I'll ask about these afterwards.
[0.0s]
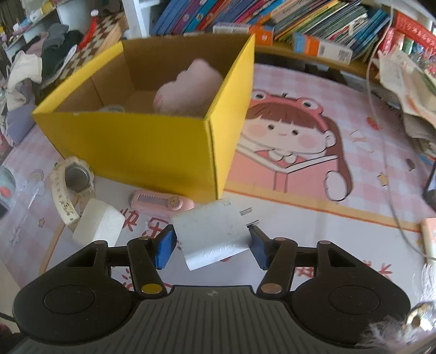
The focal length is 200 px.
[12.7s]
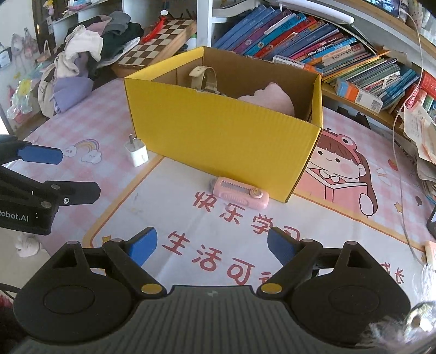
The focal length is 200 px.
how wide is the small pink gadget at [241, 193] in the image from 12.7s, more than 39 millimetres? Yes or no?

No.

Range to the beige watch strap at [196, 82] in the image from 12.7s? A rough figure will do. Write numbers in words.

Three hundred thirty-three millimetres.

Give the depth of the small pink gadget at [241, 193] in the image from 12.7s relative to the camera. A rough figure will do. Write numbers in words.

Two hundred thirty-seven millimetres.

